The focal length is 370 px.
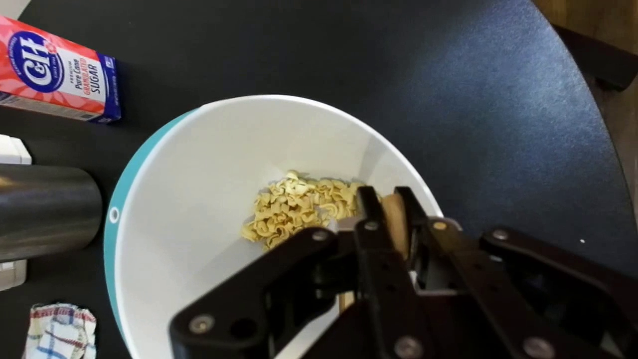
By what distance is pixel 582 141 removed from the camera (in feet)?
1.13

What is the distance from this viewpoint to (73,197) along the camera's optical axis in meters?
0.53

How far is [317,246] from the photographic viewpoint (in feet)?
0.38

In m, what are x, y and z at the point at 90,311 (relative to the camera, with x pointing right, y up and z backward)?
(-0.356, -0.203, -0.566)

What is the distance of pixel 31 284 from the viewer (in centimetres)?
61.5

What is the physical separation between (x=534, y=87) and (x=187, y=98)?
1.414 ft

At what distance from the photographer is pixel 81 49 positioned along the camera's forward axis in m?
0.51

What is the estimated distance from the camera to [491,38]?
377mm

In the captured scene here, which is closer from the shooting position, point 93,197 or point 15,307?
point 93,197

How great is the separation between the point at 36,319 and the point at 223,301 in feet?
2.20

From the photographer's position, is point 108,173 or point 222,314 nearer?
point 222,314

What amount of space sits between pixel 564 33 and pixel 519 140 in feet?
2.68

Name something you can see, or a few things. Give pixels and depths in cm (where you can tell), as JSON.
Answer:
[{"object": "pasta", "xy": [281, 212]}, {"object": "utensil canister", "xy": [47, 212], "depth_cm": 48.3}, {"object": "wooden spoon", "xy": [396, 223]}, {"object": "white bowl", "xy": [184, 199]}]

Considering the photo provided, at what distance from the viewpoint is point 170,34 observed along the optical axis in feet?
1.75

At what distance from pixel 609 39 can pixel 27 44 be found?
1.26 meters

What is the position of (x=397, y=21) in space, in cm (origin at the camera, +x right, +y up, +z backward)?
(8.6, 17.9, -41.4)

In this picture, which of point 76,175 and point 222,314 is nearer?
point 222,314

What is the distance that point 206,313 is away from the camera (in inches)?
3.44
